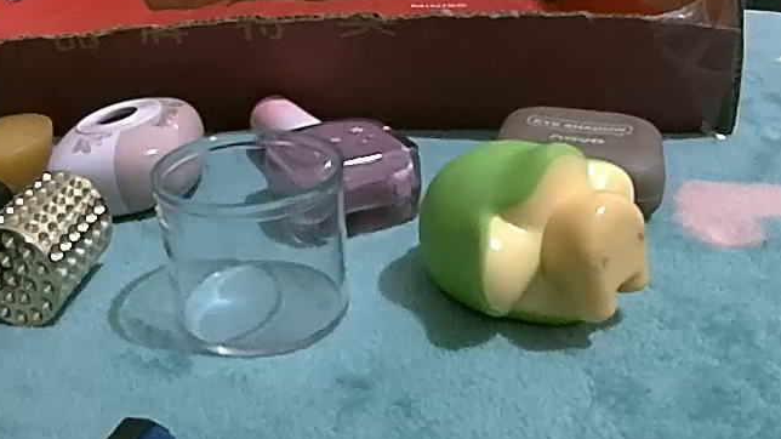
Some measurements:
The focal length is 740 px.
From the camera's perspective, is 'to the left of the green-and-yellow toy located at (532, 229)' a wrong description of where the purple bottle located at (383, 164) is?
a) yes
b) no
b
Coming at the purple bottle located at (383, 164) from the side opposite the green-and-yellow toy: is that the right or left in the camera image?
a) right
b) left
b
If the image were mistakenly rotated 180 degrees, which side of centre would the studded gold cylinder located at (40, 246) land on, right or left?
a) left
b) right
b
